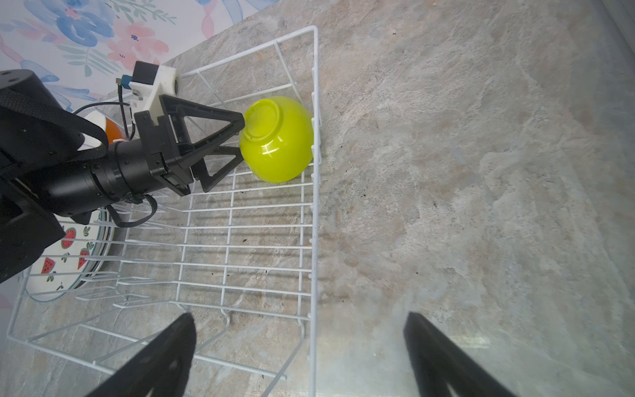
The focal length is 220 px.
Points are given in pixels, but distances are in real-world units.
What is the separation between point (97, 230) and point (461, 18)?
2.213 ft

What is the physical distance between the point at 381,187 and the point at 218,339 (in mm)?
296

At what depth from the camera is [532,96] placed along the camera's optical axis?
242 mm

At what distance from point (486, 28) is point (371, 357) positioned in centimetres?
39.3

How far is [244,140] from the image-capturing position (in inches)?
10.84

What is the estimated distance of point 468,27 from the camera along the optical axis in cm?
28.4

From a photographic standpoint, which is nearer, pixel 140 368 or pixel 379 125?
pixel 140 368

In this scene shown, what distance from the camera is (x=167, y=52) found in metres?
0.524

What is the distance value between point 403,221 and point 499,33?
243 millimetres

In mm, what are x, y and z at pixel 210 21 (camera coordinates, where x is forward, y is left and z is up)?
(470, 190, 352)

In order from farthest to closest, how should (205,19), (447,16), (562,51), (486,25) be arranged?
(205,19)
(447,16)
(486,25)
(562,51)

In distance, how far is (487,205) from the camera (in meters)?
0.235

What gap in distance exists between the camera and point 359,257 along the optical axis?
270 mm

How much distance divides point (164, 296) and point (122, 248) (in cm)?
14.9

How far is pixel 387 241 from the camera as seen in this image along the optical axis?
26.3 cm

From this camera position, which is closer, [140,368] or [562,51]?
[140,368]

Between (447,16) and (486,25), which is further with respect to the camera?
(447,16)

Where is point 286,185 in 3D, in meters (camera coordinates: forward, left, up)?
(0.327, 0.021, 0.019)

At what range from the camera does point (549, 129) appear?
0.230 m

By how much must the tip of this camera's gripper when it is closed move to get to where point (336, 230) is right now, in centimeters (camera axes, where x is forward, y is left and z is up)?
(19.3, -4.8, 1.2)

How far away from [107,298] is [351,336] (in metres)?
0.449

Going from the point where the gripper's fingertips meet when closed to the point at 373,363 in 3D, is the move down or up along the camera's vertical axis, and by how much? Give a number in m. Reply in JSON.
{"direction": "down", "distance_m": 0.116}

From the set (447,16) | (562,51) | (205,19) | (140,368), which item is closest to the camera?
(140,368)

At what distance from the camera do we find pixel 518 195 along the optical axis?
22.7 centimetres

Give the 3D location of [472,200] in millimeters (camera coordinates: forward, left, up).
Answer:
(240, -187, -2)

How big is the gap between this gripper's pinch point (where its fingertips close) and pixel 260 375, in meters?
0.250

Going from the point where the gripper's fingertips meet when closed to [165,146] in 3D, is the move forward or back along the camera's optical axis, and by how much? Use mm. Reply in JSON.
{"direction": "forward", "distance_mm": 117}
